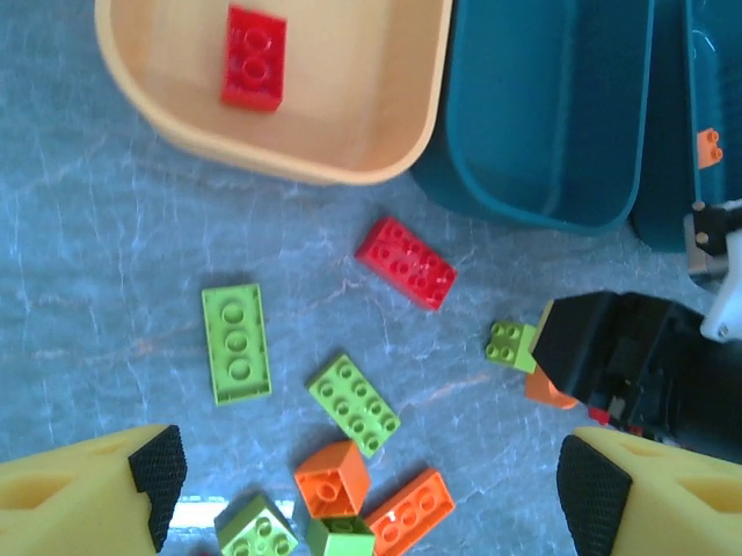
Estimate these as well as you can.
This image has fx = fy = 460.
- Suppose the lime green lego at (341, 388) gets carried past the lime green square brick at (508, 346) to its far side. Would it go right or left across the image?
- right
- If the camera turned away from the lime green square brick at (508, 346) by mistake, from which edge of the view would the lime green square brick at (508, 346) leave, left or right?
- right
